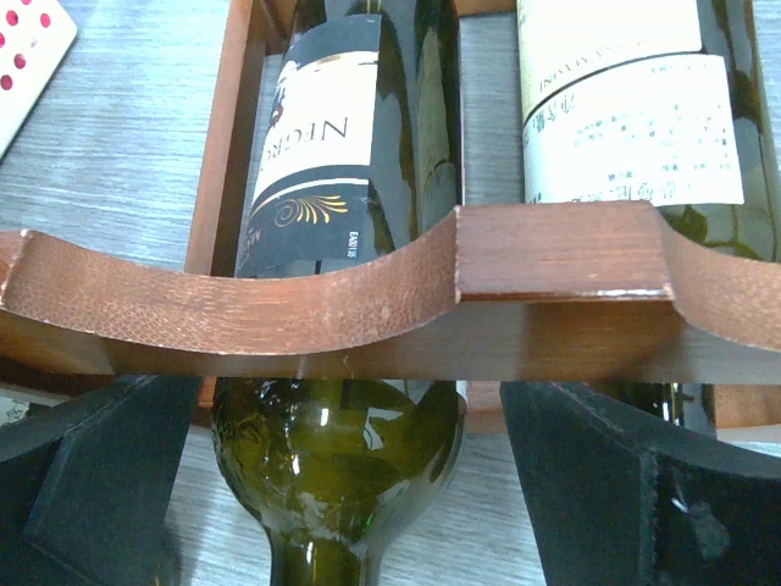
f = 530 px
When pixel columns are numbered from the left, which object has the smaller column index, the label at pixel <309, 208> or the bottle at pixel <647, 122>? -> the label
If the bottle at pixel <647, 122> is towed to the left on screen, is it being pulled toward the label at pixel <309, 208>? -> yes
